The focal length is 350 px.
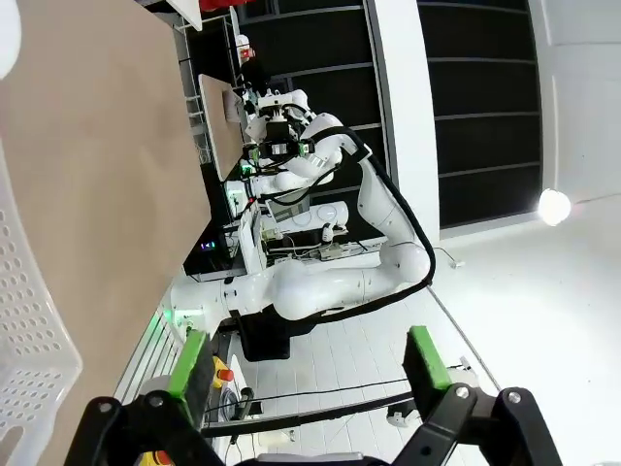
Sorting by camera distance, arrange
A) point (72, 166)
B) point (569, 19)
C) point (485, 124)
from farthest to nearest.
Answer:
1. point (485, 124)
2. point (569, 19)
3. point (72, 166)

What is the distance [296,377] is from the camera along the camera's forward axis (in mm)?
3233

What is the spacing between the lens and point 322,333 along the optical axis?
148.32 inches

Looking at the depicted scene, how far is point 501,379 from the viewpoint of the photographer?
8.631 ft

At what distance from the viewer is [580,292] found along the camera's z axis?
327.3cm

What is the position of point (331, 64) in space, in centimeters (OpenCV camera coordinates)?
(30.7, -236.9, 435.9)

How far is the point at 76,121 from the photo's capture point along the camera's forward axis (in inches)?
14.56

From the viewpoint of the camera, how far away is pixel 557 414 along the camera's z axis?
2.065m

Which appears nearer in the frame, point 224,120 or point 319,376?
point 224,120

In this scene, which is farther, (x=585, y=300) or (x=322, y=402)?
(x=585, y=300)

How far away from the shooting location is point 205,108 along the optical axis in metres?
1.688

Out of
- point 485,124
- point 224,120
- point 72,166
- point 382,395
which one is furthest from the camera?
point 485,124

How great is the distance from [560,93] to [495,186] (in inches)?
74.24

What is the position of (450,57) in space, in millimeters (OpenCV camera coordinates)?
(1989, -2544, 4190)

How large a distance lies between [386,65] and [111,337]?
4616mm

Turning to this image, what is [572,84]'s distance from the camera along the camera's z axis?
3.592 meters

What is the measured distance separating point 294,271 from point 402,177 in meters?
4.187

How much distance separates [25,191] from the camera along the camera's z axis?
0.874 ft

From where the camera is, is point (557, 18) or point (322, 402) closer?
point (322, 402)

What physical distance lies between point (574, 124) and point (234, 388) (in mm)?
5377

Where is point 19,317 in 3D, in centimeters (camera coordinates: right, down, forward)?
(-22.3, 6.0, 20.0)

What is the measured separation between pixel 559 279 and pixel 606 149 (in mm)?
1871

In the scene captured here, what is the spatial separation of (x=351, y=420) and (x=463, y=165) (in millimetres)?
3981
